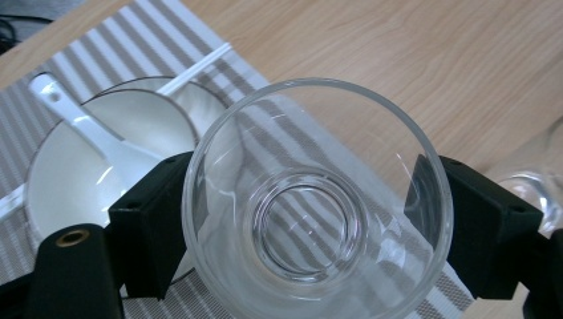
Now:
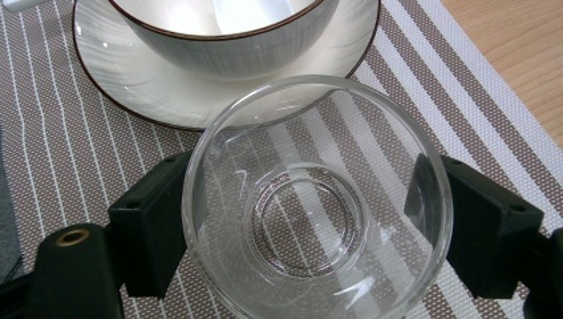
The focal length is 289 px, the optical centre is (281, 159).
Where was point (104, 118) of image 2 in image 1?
hidden
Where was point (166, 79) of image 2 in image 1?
hidden
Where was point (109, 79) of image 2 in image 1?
hidden
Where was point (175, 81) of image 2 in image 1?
hidden
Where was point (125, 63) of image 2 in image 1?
hidden
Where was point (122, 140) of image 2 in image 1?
hidden
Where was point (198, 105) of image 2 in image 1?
hidden
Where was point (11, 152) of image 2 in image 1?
out of view
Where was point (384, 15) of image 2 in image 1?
[263, 136]
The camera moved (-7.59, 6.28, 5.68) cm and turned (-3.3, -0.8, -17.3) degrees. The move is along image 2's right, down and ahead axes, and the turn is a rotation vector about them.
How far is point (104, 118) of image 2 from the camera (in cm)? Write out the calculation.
Match in image 1: hidden, so can't triangulate
Estimated depth ~ 18.4 cm
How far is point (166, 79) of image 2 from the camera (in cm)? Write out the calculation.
Match in image 1: hidden, so can't triangulate
Estimated depth ~ 18.1 cm
